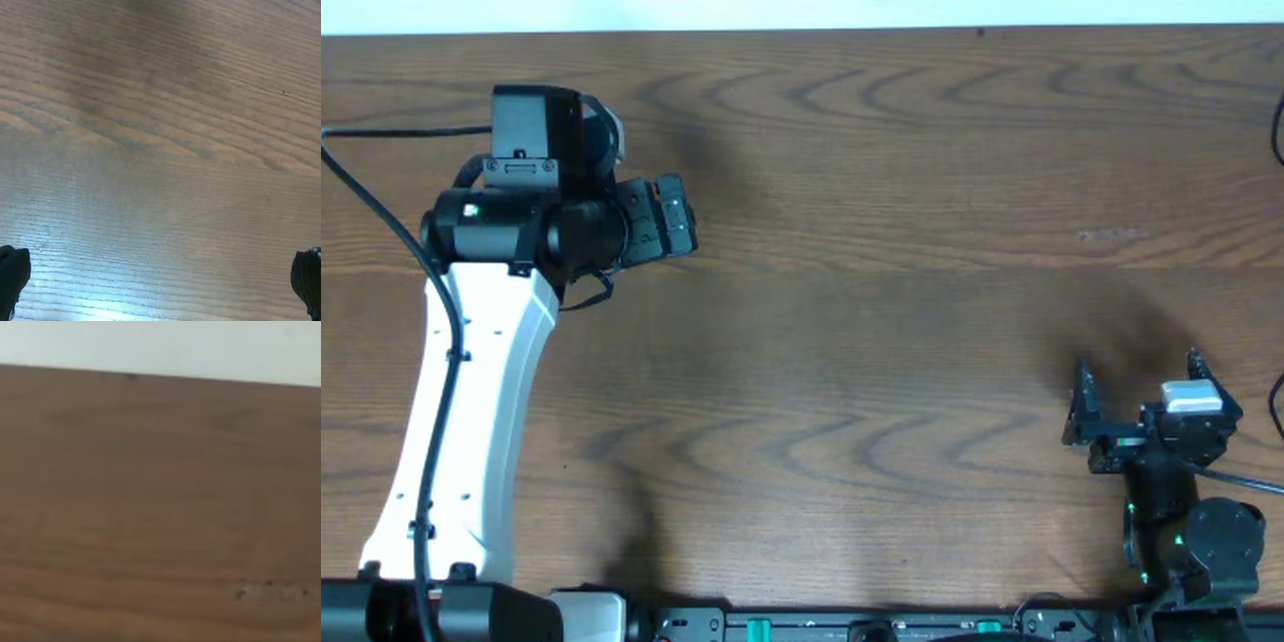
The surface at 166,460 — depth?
0.476 metres.
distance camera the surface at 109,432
0.512 metres.
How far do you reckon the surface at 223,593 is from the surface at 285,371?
0.319 metres.
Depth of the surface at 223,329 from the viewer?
0.588 metres.
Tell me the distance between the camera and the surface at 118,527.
0.403 metres.
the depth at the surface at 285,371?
0.604 metres.
